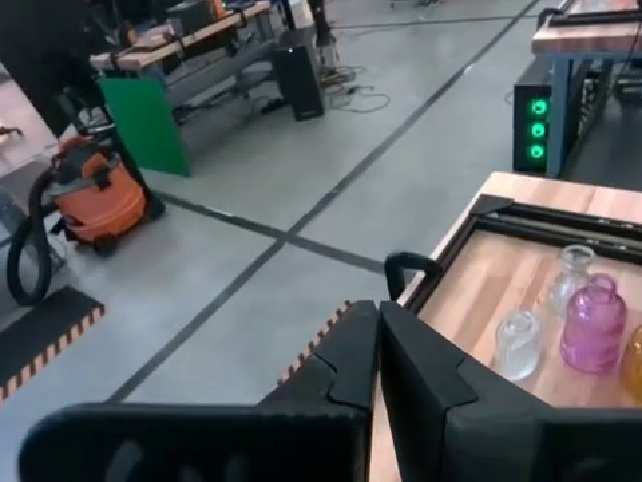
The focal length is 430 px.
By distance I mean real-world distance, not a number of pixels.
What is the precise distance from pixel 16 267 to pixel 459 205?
2.531m

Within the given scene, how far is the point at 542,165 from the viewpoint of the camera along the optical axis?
7.185ft

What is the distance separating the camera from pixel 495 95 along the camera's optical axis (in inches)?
127.84

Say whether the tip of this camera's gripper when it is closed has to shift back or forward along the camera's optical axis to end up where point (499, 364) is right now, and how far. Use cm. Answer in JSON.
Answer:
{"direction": "forward", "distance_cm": 43.6}

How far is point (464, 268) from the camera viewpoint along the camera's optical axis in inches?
27.57

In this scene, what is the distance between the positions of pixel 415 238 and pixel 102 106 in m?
2.883

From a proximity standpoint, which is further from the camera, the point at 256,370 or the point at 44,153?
the point at 44,153

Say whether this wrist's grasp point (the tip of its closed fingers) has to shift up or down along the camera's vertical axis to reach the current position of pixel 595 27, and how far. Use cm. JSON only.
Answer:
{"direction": "up", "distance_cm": 74.6}

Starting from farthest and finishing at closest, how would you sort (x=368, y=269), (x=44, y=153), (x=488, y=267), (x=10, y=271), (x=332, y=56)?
(x=332, y=56) > (x=44, y=153) > (x=10, y=271) > (x=368, y=269) > (x=488, y=267)

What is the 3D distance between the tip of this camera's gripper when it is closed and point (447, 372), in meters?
0.042

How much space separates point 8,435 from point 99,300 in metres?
0.766

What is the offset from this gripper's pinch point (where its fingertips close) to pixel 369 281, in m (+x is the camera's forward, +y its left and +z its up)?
(1.898, -0.213, -0.169)

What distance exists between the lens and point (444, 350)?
7.6 centimetres

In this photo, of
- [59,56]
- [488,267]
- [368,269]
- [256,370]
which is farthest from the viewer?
[59,56]

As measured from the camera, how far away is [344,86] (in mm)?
4160

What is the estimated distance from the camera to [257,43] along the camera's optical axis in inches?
147.69

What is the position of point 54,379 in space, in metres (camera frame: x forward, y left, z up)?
(2.023, 1.222, -0.636)

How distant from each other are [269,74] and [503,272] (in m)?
4.125

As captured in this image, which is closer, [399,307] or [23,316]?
[399,307]

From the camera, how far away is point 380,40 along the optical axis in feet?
16.599

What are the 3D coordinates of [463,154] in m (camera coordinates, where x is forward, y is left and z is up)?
(2.687, -0.898, 0.543)

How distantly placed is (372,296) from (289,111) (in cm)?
255.7

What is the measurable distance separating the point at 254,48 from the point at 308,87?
0.574 m

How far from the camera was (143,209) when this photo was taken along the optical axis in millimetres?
2952

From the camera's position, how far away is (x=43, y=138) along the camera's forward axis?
4559 mm

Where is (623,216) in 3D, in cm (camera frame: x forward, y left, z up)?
(69.2, -50.4, 4.1)

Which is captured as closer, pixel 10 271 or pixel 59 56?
pixel 10 271
